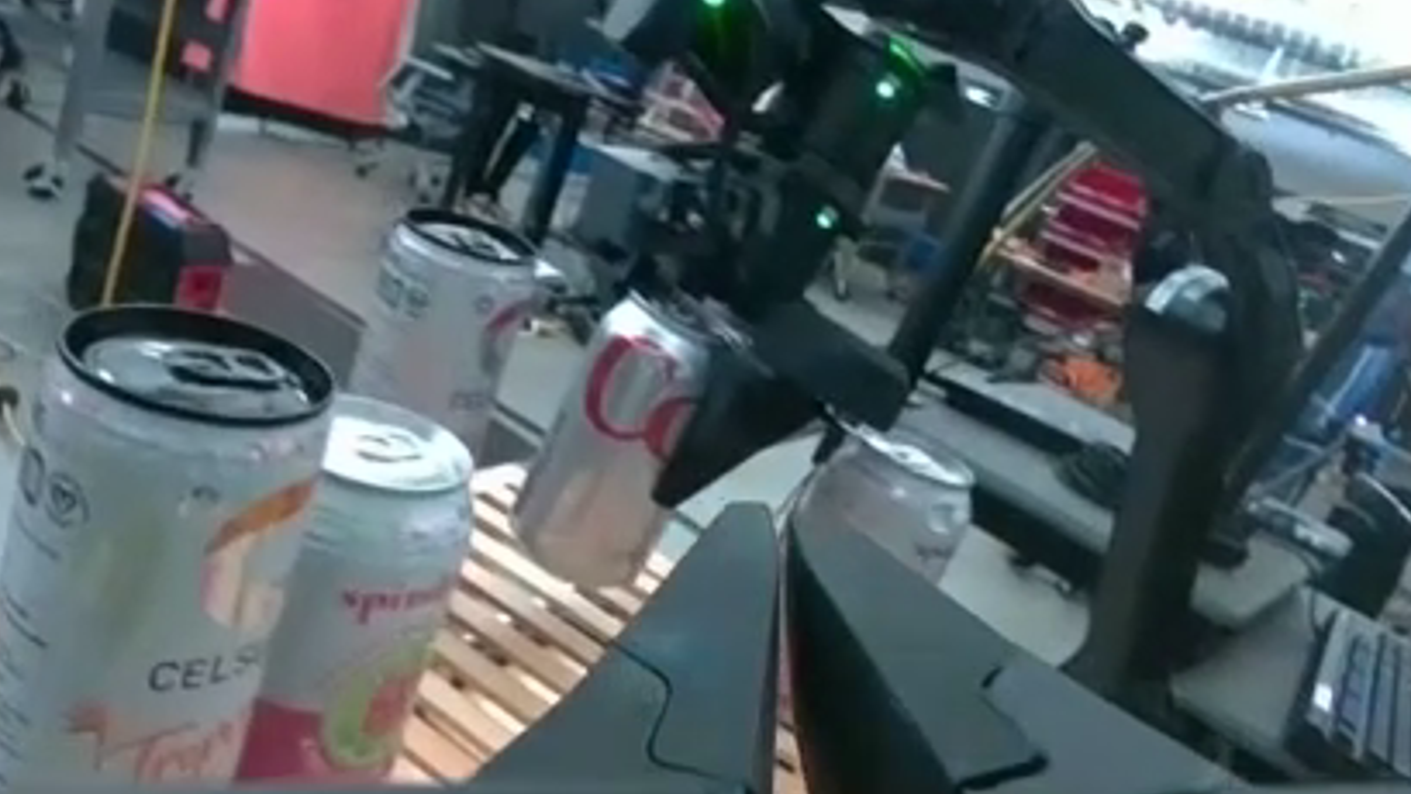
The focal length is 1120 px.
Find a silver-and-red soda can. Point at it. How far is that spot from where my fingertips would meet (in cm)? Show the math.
Where the fingertips would meet: at (782, 554), depth ≈ 11.0 cm
Silver-and-red soda can: at (588, 519), depth ≈ 46.8 cm
Forward = object depth - fingertip depth = 46.8 - 11.0 = 35.8 cm
Right of the fingertips ≈ -4.8 cm
Down from the fingertips ≈ 4.8 cm
Distance = sqrt(forward^2 + right^2 + down^2) = sqrt(35.8^2 + (-4.8)^2 + 4.8^2) = 36.4 cm
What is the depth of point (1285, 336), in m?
0.535
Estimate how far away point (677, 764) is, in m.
0.059
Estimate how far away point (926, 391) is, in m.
1.294
